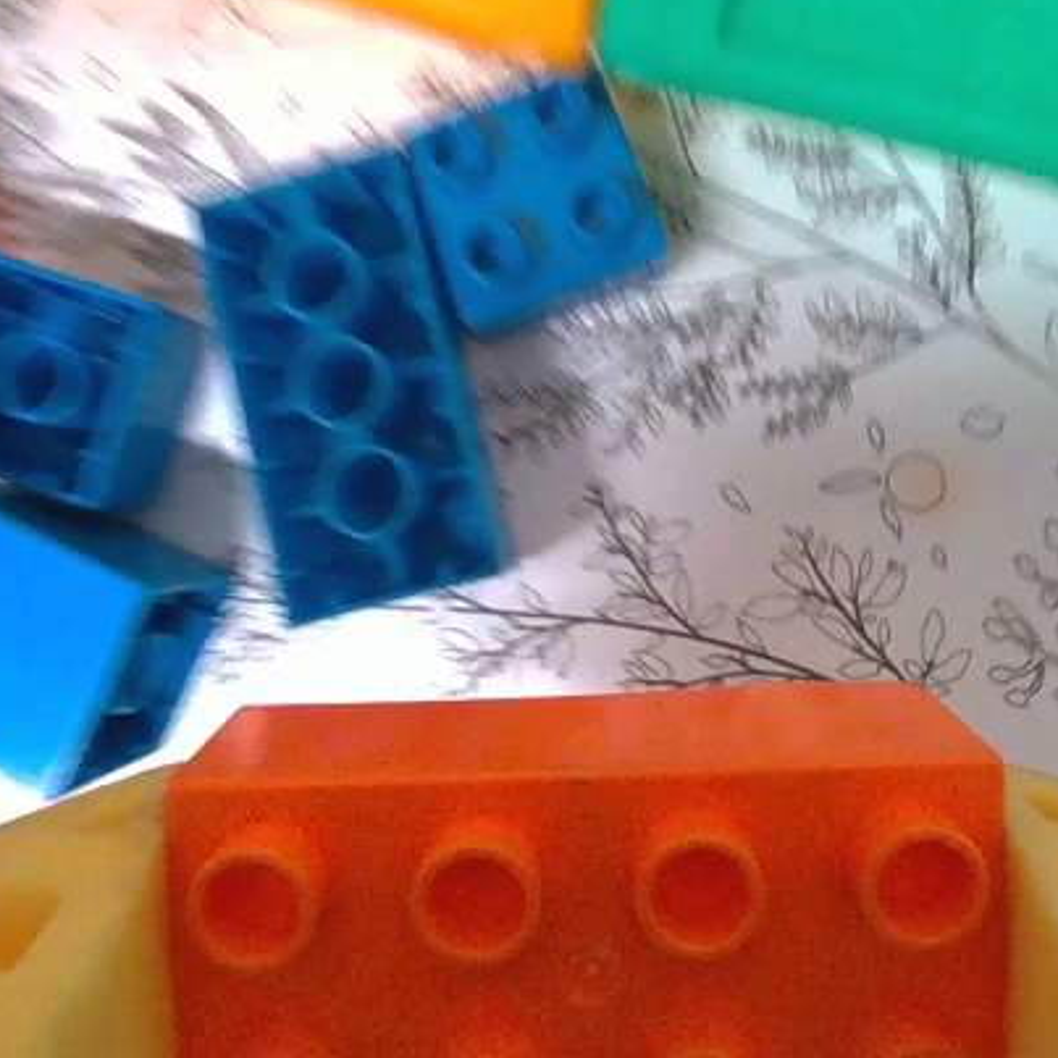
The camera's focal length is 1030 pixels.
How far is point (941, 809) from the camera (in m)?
0.069
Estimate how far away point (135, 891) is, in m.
0.068
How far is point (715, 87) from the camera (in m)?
0.136
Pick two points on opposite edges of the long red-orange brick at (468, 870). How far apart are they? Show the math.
True size ≈ 6.0 cm
Edge pixels: (164, 870), (1012, 870)
Apparent size = 1012 − 164 = 848 px
